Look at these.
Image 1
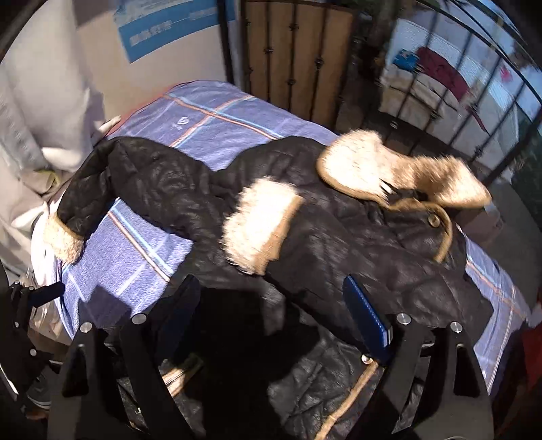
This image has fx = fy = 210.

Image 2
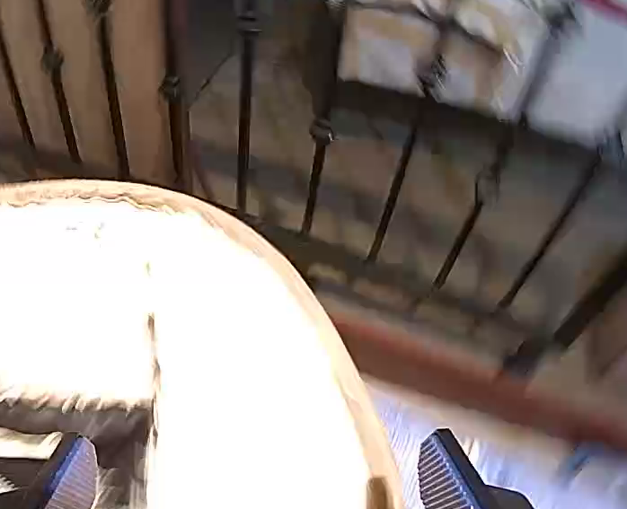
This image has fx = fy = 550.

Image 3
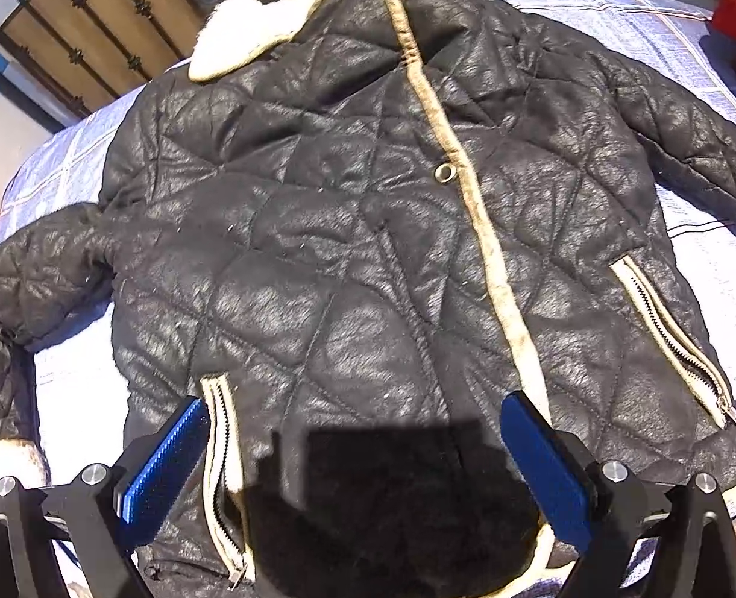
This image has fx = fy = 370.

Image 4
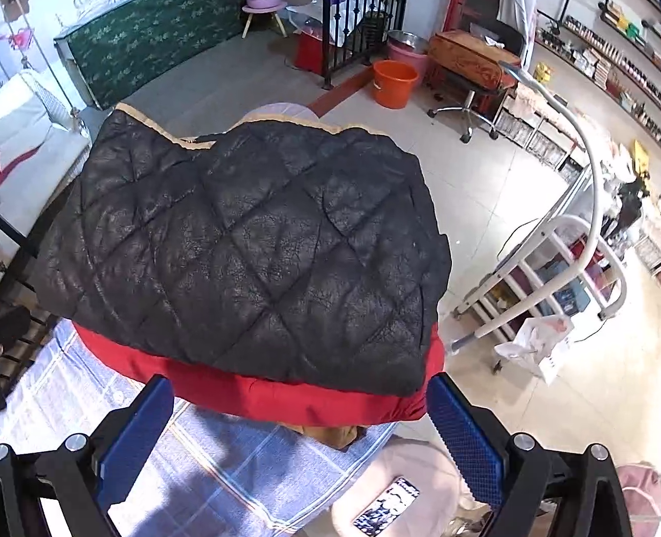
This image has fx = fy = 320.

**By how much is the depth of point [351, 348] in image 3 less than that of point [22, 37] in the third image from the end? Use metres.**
0.605

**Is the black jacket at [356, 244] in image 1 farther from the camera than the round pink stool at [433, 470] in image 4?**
No.

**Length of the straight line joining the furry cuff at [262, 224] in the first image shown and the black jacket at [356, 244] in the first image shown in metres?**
0.096

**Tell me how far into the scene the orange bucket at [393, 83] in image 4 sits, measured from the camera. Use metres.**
1.577

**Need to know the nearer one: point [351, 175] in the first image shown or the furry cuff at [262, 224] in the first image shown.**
furry cuff at [262, 224] in the first image shown

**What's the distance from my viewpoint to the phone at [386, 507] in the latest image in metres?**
0.514

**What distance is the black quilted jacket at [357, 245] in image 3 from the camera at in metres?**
0.232

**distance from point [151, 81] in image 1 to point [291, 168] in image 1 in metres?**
0.732

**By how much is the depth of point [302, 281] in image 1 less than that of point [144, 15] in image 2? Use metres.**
0.528

